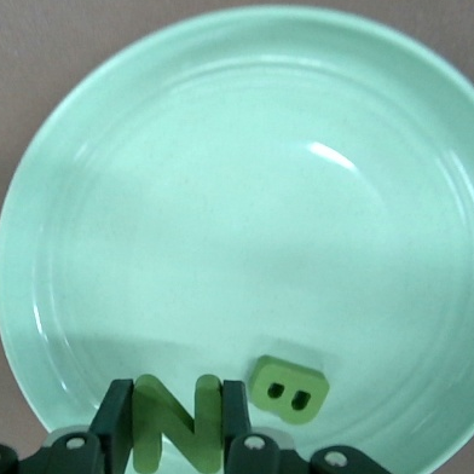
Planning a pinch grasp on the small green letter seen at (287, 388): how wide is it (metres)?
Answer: Approximately 0.031 metres
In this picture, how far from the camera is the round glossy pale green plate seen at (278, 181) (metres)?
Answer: Approximately 0.181 metres
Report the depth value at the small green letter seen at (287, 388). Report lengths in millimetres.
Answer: Approximately 192 millimetres
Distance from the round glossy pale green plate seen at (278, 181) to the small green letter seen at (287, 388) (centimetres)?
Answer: Approximately 8.4 centimetres
